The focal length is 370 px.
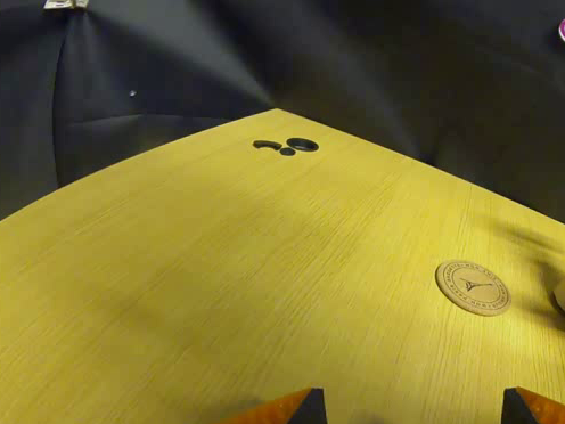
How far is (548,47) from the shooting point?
390 millimetres

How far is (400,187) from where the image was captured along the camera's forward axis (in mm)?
523

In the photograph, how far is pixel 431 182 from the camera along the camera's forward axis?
565 mm

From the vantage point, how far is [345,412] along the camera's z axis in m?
0.205

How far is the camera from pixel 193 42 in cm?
62.2

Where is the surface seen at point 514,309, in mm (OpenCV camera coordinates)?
(235, 117, 310)

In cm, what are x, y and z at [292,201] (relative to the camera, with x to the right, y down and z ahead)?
(1.1, -1.4, 43.6)

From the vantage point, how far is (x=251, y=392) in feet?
0.701

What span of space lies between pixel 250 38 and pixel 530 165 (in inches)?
22.68

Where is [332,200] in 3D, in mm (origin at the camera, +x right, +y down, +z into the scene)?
(62, -17, 456)

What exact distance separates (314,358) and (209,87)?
607mm

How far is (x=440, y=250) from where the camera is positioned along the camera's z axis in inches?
15.41

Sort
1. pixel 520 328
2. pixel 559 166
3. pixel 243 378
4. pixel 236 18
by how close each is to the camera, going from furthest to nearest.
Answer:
pixel 236 18 → pixel 559 166 → pixel 520 328 → pixel 243 378

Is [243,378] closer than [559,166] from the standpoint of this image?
Yes

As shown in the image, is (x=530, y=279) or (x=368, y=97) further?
(x=368, y=97)

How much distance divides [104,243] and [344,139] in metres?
0.473

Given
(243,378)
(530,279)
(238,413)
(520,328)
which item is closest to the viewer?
(238,413)

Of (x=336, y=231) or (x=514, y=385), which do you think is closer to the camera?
(x=514, y=385)

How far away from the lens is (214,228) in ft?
1.198

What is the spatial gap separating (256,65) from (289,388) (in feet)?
2.043

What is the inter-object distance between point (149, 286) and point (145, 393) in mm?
103

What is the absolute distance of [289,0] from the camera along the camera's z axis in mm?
550

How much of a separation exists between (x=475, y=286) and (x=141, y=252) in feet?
1.102
